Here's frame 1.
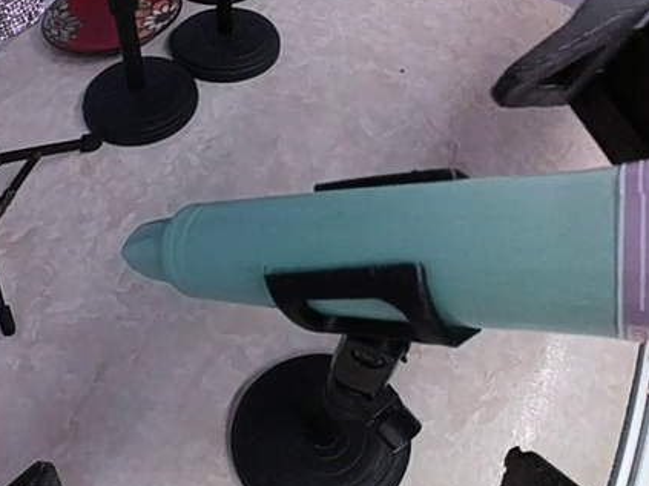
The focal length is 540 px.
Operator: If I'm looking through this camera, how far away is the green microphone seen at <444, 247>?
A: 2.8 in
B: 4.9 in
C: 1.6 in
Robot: B
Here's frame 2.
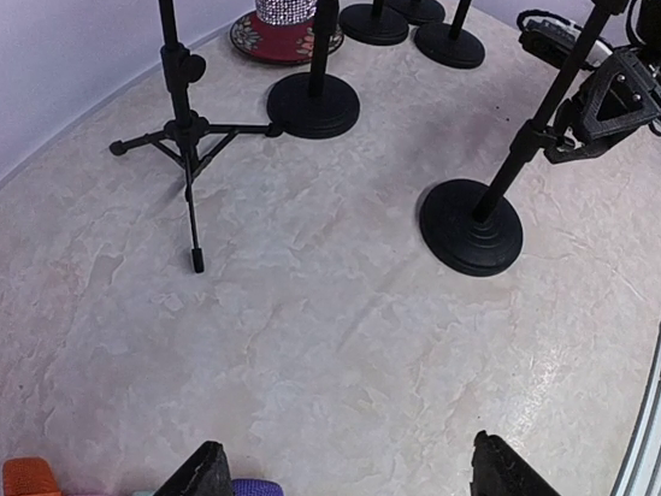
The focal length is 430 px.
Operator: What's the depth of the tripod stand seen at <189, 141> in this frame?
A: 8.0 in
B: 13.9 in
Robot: B
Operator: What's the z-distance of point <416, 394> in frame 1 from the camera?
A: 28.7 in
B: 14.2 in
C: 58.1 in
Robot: B
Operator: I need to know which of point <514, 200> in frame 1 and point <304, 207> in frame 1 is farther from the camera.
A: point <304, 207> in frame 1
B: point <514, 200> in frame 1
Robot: A
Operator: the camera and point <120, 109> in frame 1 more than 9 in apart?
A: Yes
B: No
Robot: A
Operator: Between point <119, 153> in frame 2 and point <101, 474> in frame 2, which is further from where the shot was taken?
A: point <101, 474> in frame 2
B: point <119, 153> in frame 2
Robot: B
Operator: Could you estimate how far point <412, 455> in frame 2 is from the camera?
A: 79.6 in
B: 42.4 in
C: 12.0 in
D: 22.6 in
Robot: C
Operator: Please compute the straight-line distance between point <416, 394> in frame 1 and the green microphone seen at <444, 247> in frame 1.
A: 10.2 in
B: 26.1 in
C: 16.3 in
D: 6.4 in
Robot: A
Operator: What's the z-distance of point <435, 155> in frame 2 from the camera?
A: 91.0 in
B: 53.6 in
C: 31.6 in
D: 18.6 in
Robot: D
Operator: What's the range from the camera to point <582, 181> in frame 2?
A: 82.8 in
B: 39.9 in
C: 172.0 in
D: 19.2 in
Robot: D
